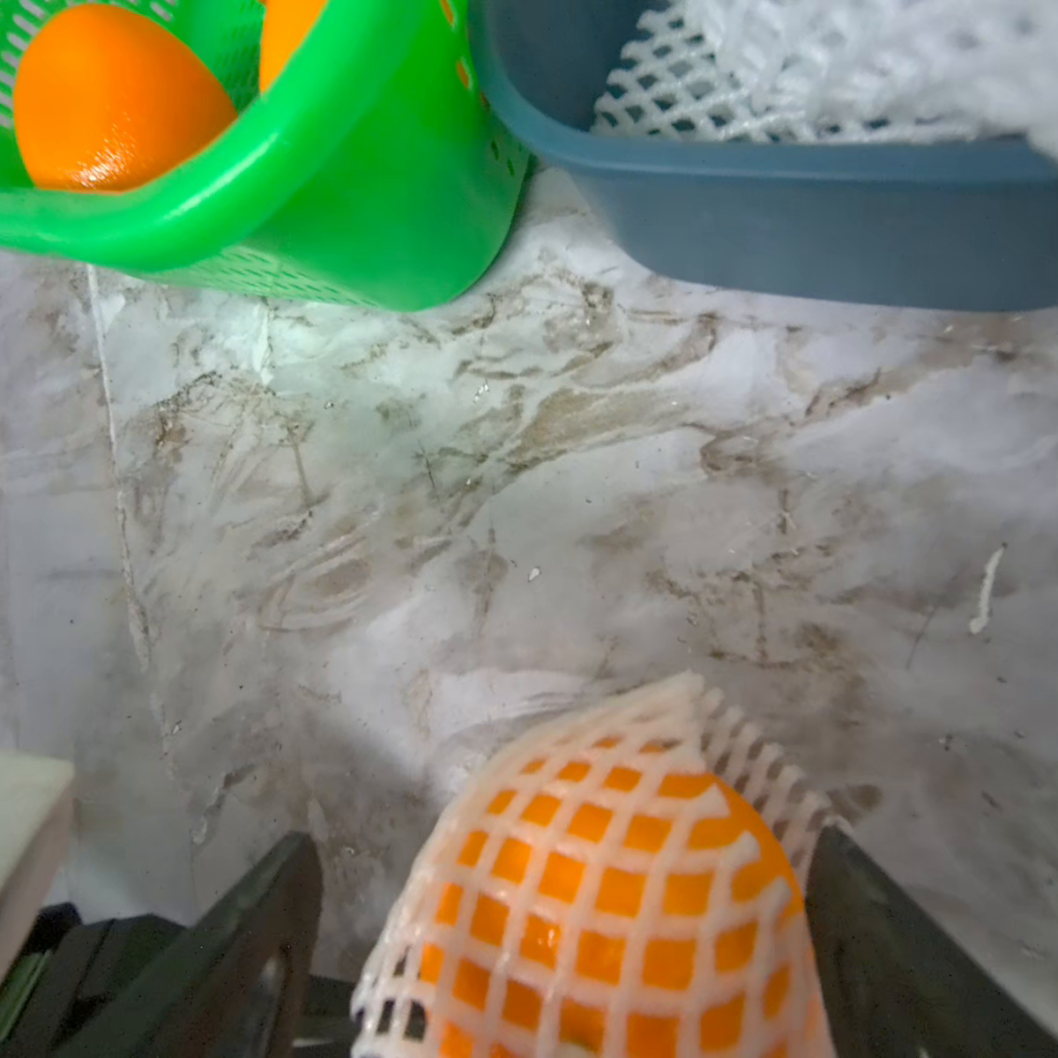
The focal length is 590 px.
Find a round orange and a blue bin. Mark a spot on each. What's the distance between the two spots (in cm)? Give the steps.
Round orange: pixel (121, 104), depth ≈ 19.7 cm
Blue bin: pixel (949, 226), depth ≈ 10.5 cm
Gap in the image plane ≈ 23.1 cm
Depth gap = 19.7 − 10.5 = 9.2 cm
Distance = √(gap in the image plane² + depth gap²) = √(23.1² + 9.2²) = 24.9 cm
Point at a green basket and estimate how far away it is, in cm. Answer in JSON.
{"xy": [350, 196], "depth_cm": 13.7}
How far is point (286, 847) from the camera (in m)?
0.089
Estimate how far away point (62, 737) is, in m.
0.248
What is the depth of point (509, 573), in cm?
17.8
